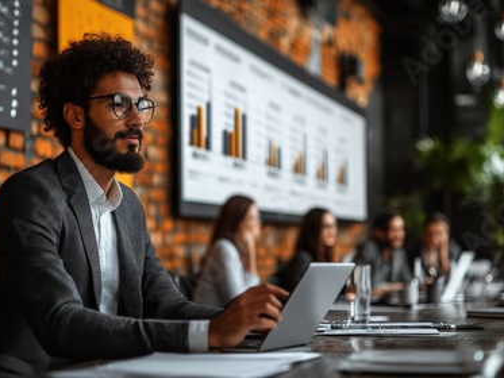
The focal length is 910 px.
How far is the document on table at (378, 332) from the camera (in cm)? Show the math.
Opposite edges: (316, 332), (440, 332)
Physical size ≈ 30.4 cm
Size in pixels = 440 − 316 = 124 px
Distance = focal length × physical size ÷ size in pixels = 910 × 30.4 ÷ 124 = 223.1 cm
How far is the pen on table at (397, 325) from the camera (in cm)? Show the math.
Opposite edges: (330, 326), (482, 326)
Physical size ≈ 39.7 cm
Size in pixels = 482 − 330 = 152 px
Distance = focal length × physical size ÷ size in pixels = 910 × 39.7 ÷ 152 = 237.7 cm
